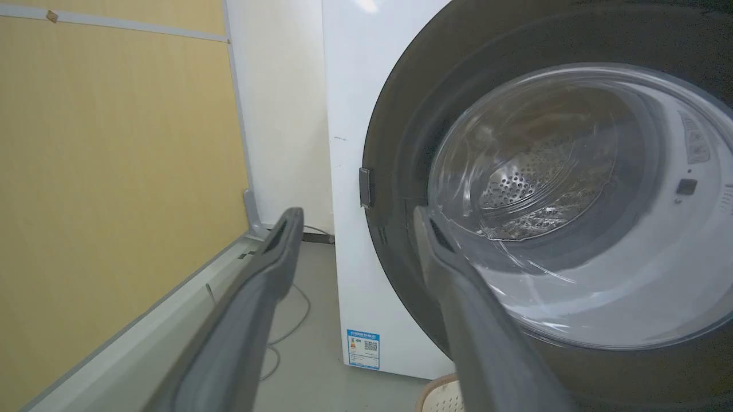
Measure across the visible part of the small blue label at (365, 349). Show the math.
True span ~ 6.5 cm
Endpoints: (348, 349), (379, 350)
Span in the image = sqrt((379 - 348)**2 + (350 - 349)**2) = 31 px
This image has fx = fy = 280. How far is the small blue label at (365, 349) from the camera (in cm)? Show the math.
Distance from the camera = focal length * true span / span in the image = 280 * 6.5 / 31 = 58.7 cm
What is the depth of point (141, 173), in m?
0.667
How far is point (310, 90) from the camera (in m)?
0.914
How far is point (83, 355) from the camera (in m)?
0.576
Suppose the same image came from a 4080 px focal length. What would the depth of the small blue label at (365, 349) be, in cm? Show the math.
Distance from the camera = focal length * true span / span in the image = 4080 * 6.5 / 31 = 855.5 cm
